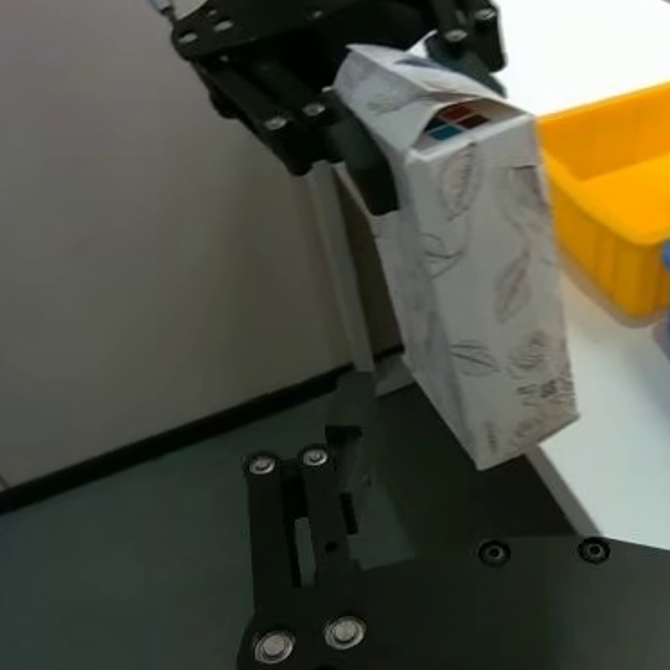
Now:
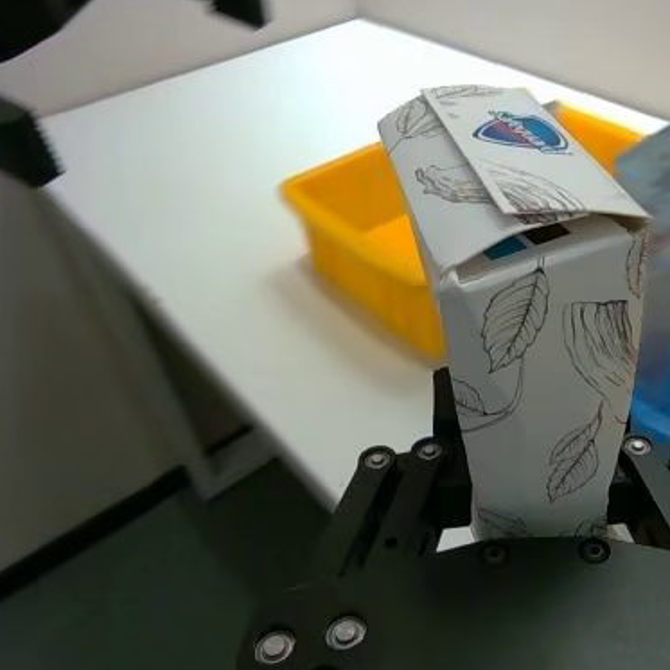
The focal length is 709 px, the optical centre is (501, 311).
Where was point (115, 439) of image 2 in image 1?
[305, 328]
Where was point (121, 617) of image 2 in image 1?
hidden
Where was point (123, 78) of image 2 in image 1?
hidden
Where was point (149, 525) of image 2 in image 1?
[320, 409]
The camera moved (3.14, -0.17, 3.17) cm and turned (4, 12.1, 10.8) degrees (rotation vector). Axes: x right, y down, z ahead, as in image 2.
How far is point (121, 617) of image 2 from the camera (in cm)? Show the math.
Same point in image 1: hidden, so can't triangulate
Depth ~ 102.5 cm
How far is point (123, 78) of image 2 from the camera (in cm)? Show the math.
Same point in image 1: hidden, so can't triangulate
Depth ~ 83.8 cm
